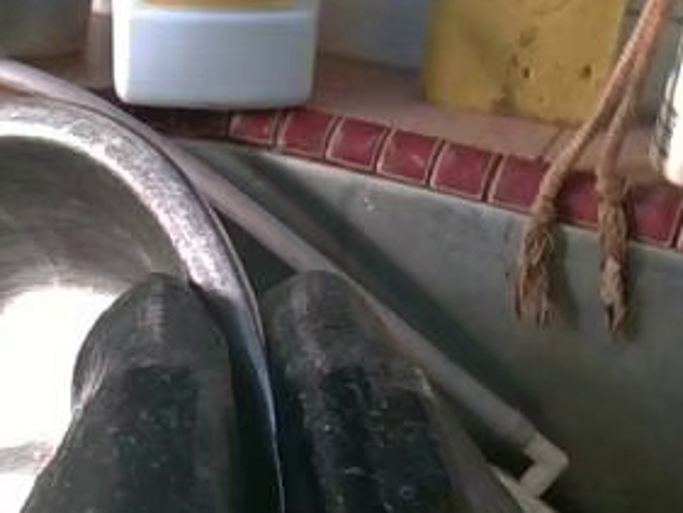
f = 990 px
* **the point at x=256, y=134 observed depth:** 14.4 inches
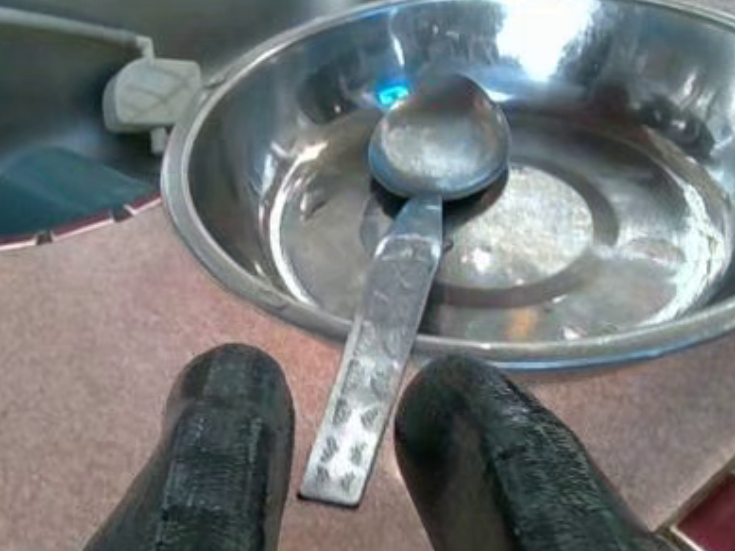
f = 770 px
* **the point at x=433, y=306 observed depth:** 7.0 inches
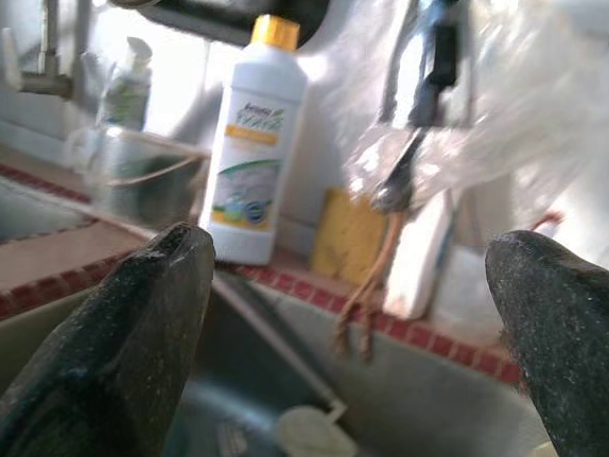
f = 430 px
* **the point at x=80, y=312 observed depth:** 2.5 inches
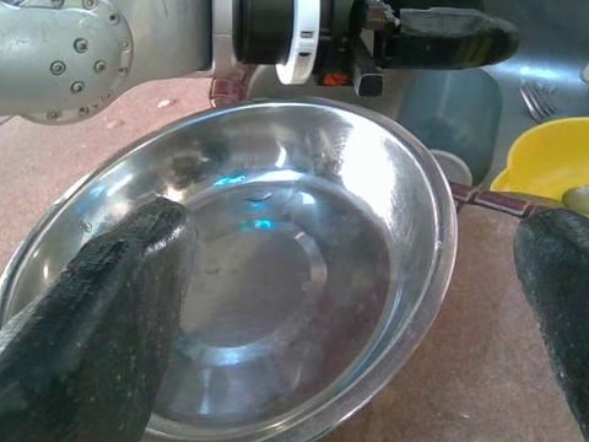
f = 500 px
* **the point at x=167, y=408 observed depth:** 6.3 inches
